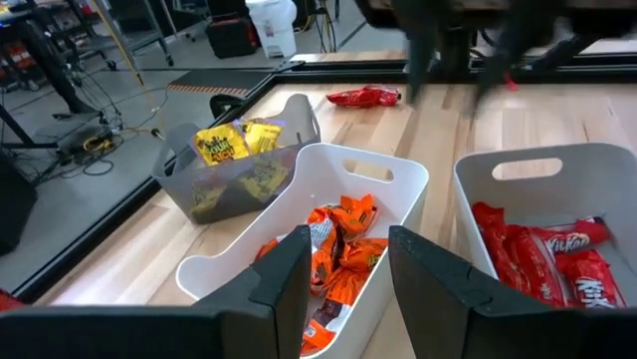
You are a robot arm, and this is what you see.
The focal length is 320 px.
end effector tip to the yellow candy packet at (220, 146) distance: 0.335 m
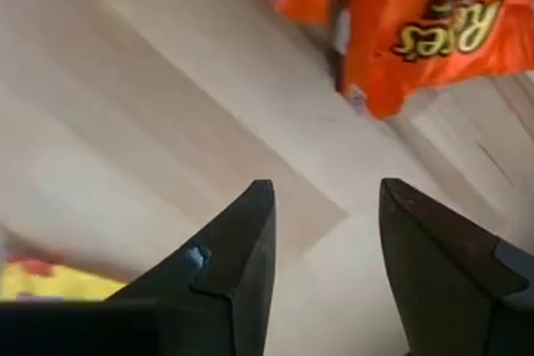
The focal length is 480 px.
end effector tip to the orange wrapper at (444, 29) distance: 0.064 m
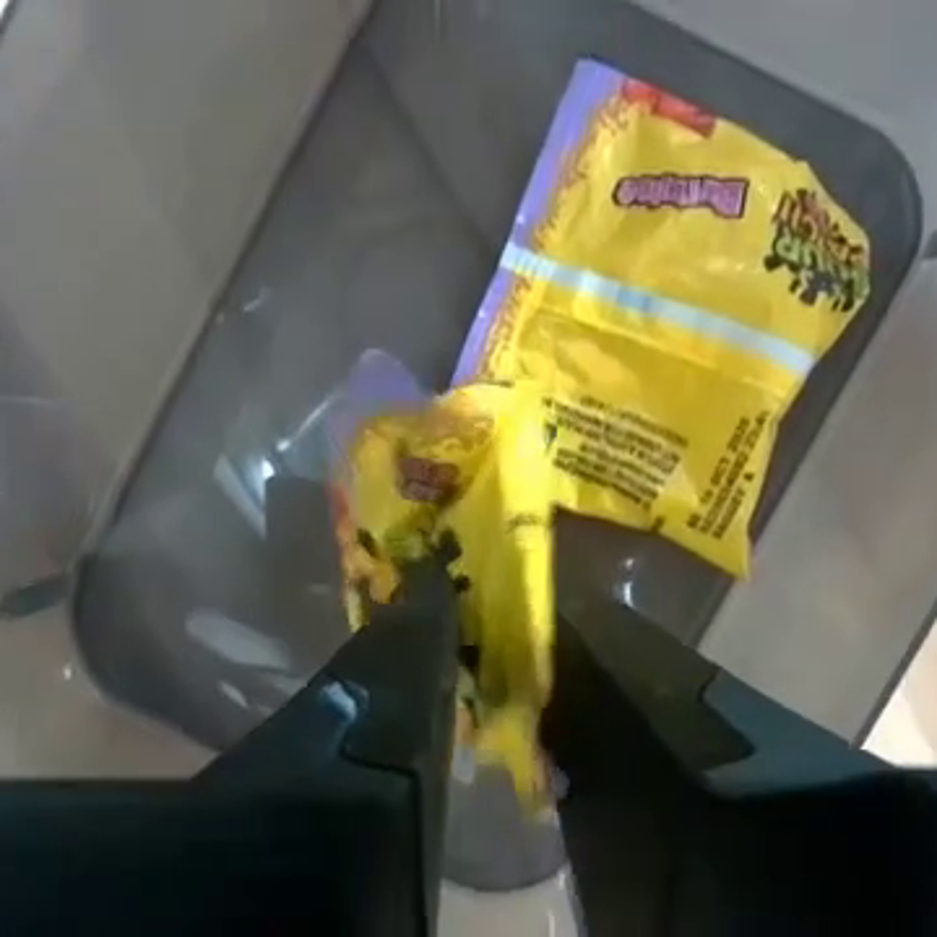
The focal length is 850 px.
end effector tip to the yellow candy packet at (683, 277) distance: 0.075 m
